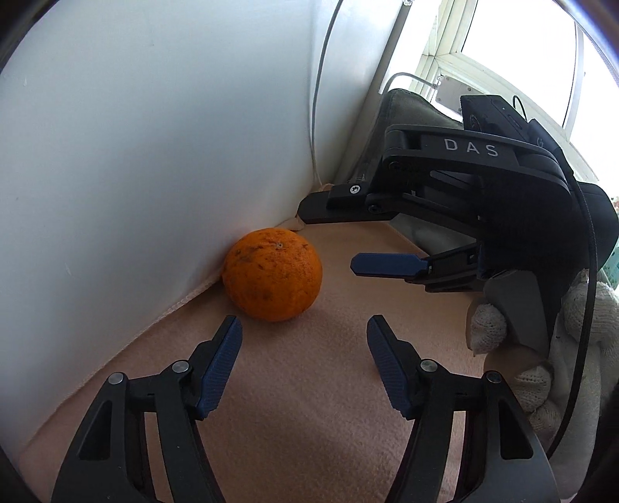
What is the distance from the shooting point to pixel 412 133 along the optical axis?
0.07 meters

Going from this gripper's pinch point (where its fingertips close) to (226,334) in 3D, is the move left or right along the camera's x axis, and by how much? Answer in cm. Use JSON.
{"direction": "left", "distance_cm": 3.4}

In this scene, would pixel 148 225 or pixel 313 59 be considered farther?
pixel 313 59

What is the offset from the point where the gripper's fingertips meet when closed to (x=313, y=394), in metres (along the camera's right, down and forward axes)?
(0.006, 0.053, 0.004)

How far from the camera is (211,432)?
0.315 feet

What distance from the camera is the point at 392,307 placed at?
220 mm

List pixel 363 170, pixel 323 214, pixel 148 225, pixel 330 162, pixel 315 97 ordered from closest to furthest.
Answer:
pixel 148 225 → pixel 323 214 → pixel 315 97 → pixel 330 162 → pixel 363 170

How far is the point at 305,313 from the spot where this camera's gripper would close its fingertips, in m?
0.06

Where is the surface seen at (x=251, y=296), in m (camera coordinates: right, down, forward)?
(-0.034, 0.025, 0.147)

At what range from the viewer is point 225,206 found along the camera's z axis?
0.14 meters

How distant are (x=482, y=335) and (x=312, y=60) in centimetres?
19.7

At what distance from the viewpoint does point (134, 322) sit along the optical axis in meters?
0.11

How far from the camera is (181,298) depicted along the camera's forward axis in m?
0.15

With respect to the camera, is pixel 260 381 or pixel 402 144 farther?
pixel 260 381

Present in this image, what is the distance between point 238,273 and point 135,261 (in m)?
0.07

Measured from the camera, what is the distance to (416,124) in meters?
0.24

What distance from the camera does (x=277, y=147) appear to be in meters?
0.16

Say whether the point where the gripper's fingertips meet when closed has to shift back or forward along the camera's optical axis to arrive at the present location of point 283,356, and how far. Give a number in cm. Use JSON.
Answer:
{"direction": "forward", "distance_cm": 2.0}

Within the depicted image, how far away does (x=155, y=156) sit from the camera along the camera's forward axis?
2.92 inches

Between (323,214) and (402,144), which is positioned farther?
(323,214)

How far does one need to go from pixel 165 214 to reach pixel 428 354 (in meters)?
0.23

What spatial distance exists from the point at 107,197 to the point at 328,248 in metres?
0.22

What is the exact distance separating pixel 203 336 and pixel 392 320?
0.16m

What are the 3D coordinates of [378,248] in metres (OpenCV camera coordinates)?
(0.091, -0.011, 0.284)

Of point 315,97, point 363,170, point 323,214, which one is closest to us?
point 323,214

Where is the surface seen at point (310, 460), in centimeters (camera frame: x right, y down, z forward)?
(0.3, 11.5, 9.8)

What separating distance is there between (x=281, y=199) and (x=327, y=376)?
0.15m
